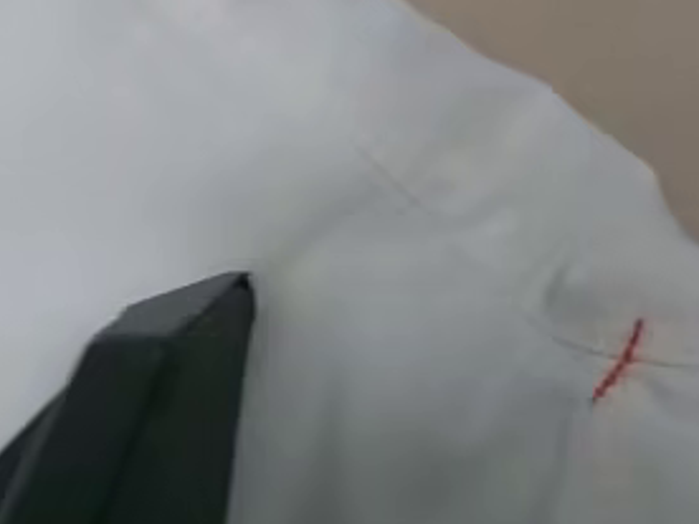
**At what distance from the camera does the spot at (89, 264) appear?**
From the viewpoint of this photo, the spot at (89, 264) is 4.0 in away.

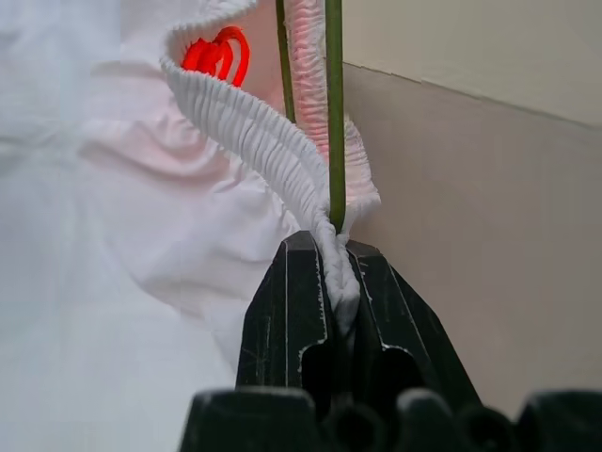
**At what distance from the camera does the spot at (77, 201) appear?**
From the viewpoint of this photo, the spot at (77, 201) is 9.5 in away.

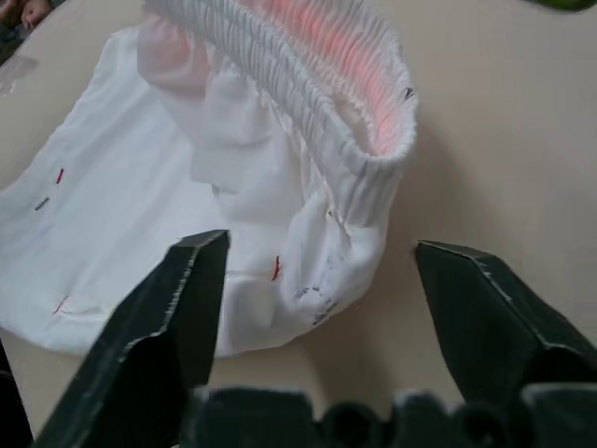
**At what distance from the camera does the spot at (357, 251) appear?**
From the viewpoint of this photo, the spot at (357, 251) is 3.4 in away.

